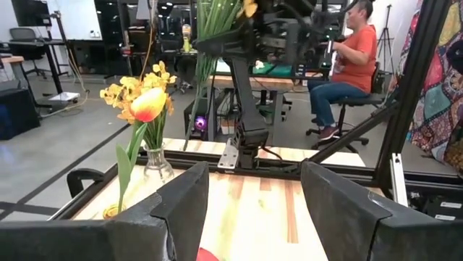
**Question:** Would the green leaf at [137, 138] get closer to the centre if the camera's view shifted left?
**Answer:** Yes.

**Question:** Which way should the green leaf slide to reach the nearer side edge of the photo, right or left?
**Answer:** Left.

